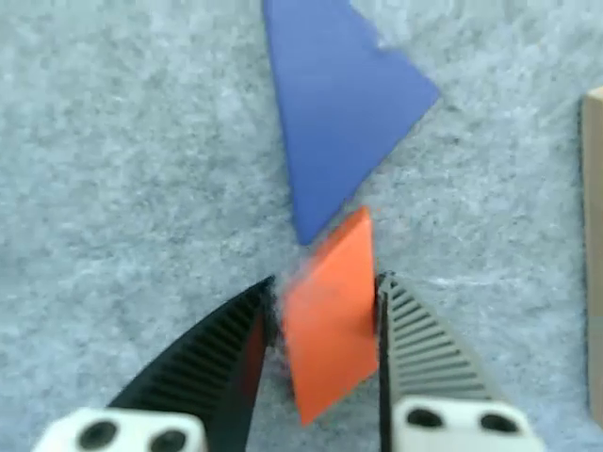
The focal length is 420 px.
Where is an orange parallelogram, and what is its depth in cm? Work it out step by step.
Position in the image: (327, 320)
Opposite edges: (283, 318), (372, 314)
Apparent span = √((372 - 283)² + (318 - 314)²) = 89 px
True span ≈ 2.6 cm
Distance = focal length × true span / apparent span = 420 × 2.6 / 89 = 12.3 cm
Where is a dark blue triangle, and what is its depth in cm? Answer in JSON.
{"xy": [352, 96], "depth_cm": 10.7}
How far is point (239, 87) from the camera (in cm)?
10.9
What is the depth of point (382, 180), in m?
0.121
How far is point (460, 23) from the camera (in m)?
0.103
